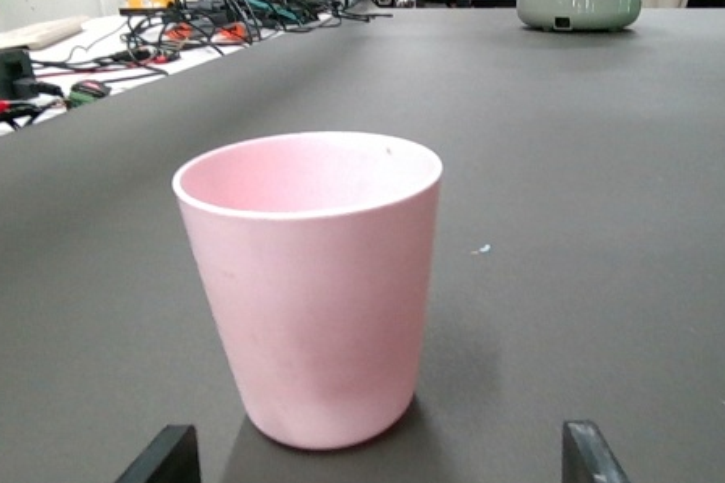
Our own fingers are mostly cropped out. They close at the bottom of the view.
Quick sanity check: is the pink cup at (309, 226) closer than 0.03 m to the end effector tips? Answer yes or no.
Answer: No
